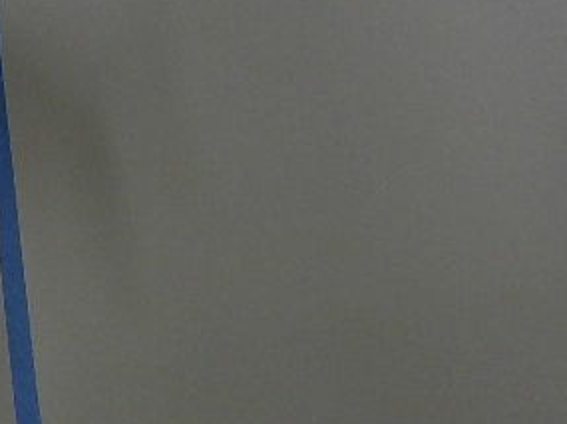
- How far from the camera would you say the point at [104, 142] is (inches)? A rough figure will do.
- 17 inches
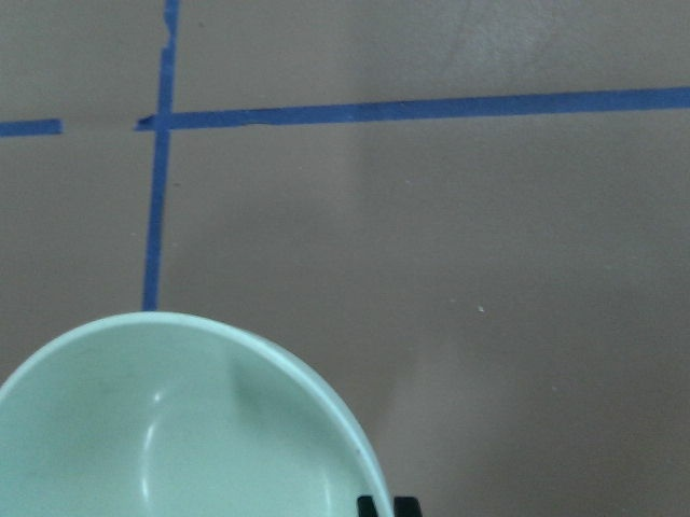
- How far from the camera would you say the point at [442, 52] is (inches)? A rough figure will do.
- 10 inches
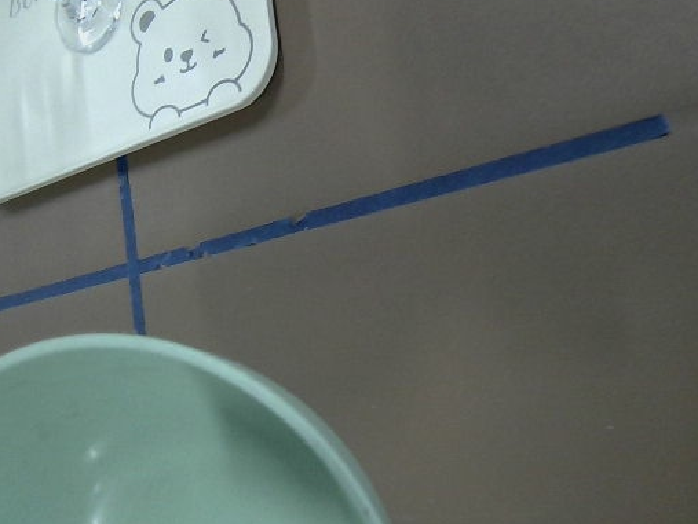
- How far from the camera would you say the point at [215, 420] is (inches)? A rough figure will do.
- 8 inches
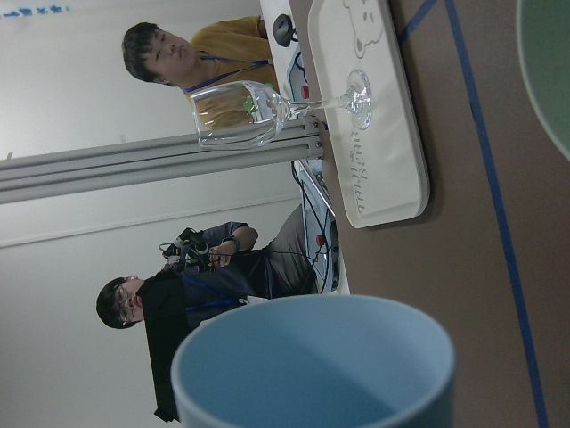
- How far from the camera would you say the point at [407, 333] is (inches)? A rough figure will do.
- 7 inches
